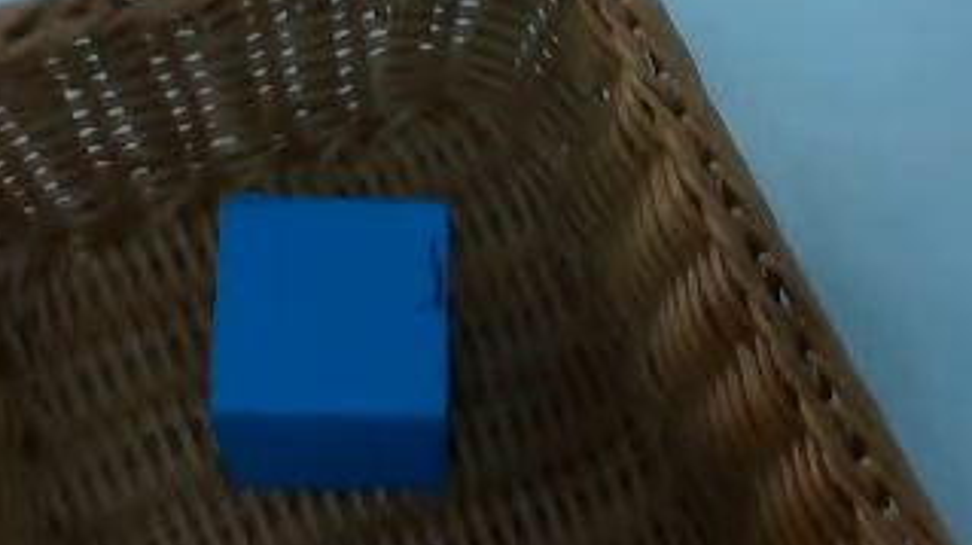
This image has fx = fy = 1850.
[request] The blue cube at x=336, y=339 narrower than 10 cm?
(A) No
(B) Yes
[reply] B
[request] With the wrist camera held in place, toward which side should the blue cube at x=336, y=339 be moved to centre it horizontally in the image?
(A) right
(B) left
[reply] A
